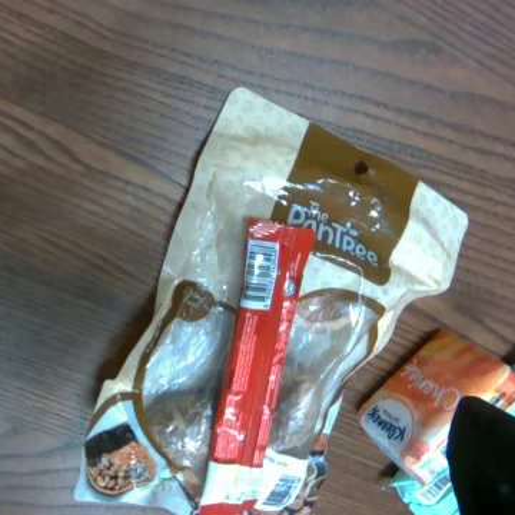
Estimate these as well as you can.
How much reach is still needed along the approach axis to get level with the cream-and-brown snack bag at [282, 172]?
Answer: 15.5 centimeters in the pointing direction.
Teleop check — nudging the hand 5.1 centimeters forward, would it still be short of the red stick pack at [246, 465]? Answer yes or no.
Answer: Yes.
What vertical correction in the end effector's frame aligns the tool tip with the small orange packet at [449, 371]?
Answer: You'd move 9.3 centimeters down.
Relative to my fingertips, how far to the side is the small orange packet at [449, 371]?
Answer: Looks like 13.8 centimeters to the right.
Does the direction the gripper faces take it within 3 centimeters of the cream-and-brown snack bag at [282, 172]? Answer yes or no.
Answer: No.
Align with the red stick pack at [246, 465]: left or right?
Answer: Looks like right.
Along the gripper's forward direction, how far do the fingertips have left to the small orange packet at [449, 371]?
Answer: 12.8 centimeters along the approach axis.
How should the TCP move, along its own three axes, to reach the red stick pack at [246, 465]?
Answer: Move the gripper 2.7 centimeters to the right, 12.9 centimeters down and 9.7 centimeters forward.
